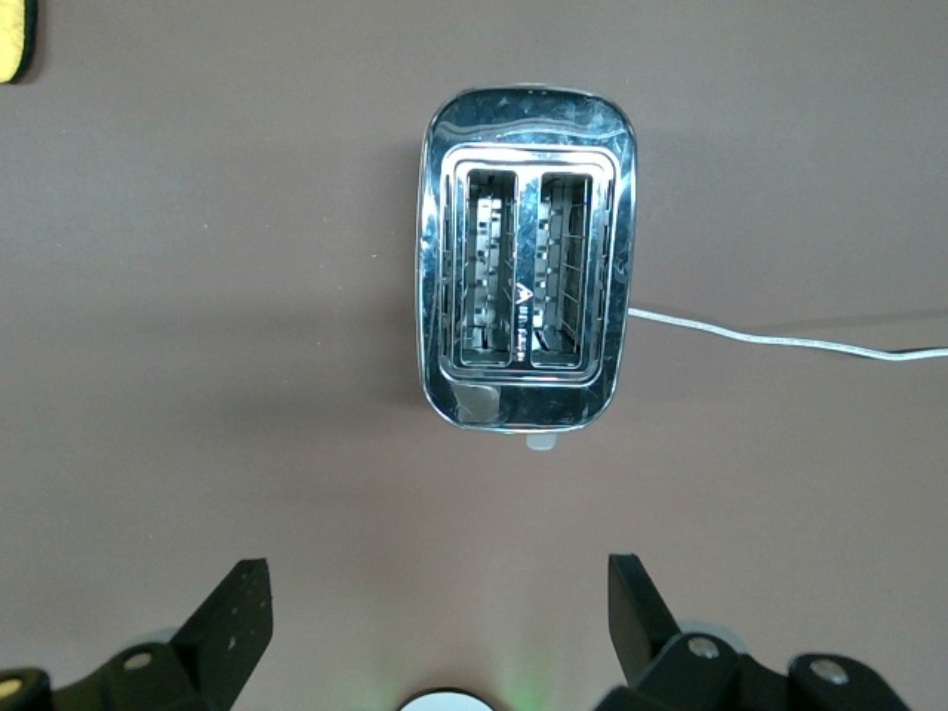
- the toaster how wide
In metres, please.
- Roughly 0.154 metres.
- Measure the toaster for me, longest side. In metres, please.
- 0.244 metres or so.
